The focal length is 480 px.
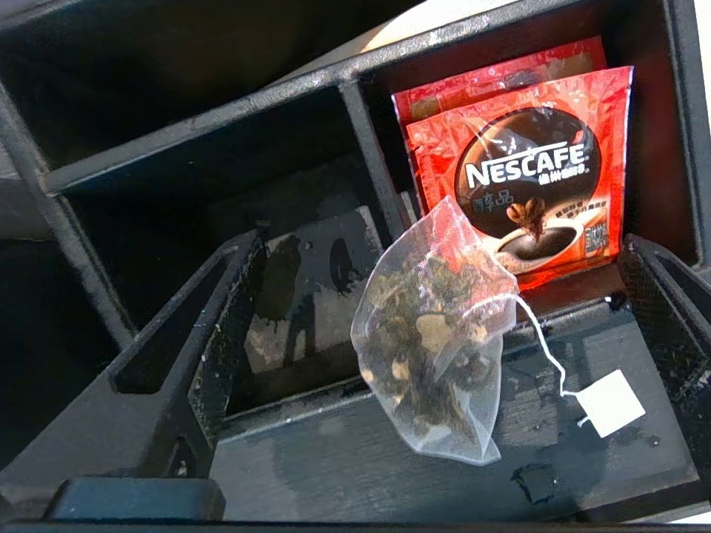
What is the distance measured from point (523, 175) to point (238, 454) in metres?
0.157

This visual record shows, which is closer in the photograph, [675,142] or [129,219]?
[675,142]

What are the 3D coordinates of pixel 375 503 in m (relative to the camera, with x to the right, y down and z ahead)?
(0.009, 0.098, 0.196)

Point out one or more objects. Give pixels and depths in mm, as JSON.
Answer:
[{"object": "black organizer", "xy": [365, 104], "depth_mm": 115}, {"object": "white tag", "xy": [611, 403], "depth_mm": 177}, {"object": "tea bag", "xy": [437, 348], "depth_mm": 112}]

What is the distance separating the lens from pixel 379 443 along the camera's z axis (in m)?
0.194

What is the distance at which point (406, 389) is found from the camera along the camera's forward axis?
4.47 inches

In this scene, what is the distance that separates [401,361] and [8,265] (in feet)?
0.331

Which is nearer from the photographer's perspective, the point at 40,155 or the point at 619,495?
the point at 40,155

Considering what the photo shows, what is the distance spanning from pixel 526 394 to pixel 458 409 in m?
0.087

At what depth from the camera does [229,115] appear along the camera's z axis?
11.6 centimetres

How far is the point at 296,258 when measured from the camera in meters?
0.192

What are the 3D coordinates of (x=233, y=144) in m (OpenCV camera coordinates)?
(-0.032, -0.032, 0.133)

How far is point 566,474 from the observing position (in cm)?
18.4

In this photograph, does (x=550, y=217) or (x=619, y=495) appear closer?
(x=550, y=217)

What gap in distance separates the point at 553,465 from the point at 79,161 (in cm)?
18.9

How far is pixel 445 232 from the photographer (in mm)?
113

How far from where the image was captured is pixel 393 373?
0.114 metres

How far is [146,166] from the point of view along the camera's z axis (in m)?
0.127
